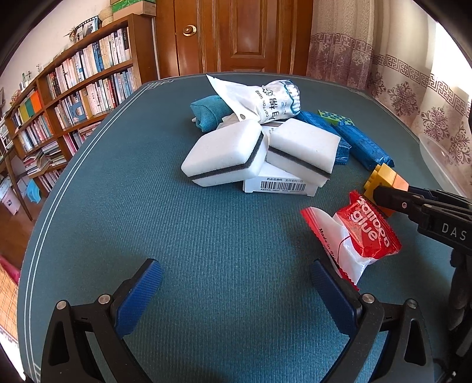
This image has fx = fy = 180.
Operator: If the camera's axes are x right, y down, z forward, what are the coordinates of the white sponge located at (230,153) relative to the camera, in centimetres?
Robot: (-0.5, -3.5, 11.5)
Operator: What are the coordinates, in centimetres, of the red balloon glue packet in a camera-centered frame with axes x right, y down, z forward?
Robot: (8.1, 2.1, 10.3)
